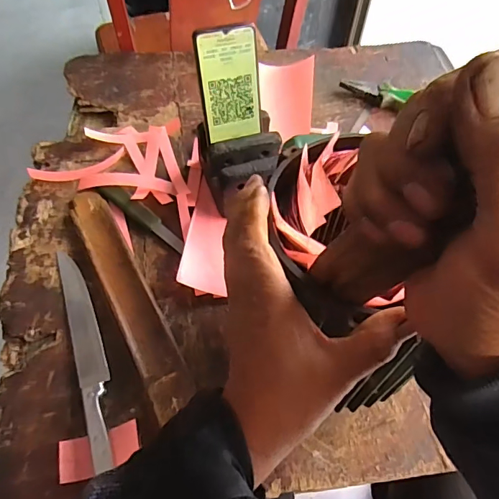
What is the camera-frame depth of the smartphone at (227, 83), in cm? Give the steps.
Opposite edges: (224, 26), (237, 138)
True size parallel to the image plane ≈ 14.2 cm
Size in the image = sqrt((237 - 224)^2 + (138 - 26)^2) = 113 px
Focal length ≈ 440 px
Depth = focal length * true size / size in the image = 440 * 14.2 / 113 = 55.3 cm
